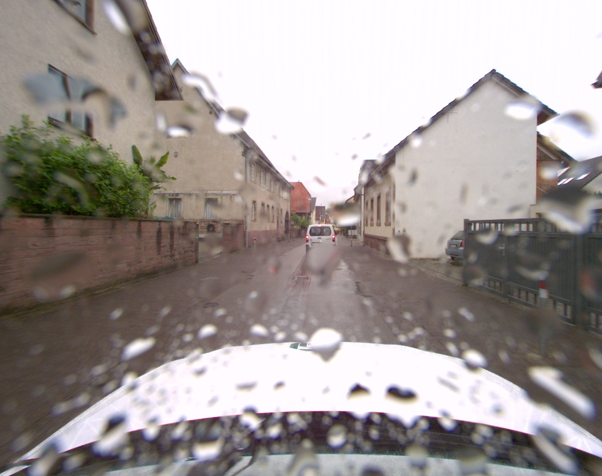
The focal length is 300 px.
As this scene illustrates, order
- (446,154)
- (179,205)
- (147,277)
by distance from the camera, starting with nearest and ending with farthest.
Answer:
(147,277) < (446,154) < (179,205)

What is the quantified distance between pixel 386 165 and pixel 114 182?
543 inches

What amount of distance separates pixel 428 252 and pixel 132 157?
12.9 m

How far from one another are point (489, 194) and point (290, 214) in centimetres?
3807

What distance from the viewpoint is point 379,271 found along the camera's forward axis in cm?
1062

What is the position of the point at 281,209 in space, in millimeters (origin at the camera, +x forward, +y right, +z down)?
(35823, -2253, -3329)

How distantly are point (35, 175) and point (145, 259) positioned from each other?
123 inches

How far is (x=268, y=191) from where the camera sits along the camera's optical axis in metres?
28.6

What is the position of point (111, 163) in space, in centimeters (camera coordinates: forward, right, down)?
(677, -420, -162)

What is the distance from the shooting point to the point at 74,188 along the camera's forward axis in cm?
632

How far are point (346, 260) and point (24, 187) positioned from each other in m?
11.5

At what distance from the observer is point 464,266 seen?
25.9ft

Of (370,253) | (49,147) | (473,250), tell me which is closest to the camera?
(49,147)

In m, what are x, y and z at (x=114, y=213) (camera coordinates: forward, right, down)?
(6.96, -4.21, -0.55)

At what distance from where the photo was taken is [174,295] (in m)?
6.48

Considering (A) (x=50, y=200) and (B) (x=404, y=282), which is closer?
(A) (x=50, y=200)

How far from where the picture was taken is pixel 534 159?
1421 centimetres

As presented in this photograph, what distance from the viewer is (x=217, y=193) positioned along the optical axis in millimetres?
21357

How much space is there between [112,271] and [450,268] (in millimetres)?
10641

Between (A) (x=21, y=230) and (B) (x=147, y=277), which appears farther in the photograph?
(B) (x=147, y=277)

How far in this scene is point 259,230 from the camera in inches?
983

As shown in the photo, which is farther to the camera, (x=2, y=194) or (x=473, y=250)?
(x=473, y=250)

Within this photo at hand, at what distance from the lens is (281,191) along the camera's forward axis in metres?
35.9
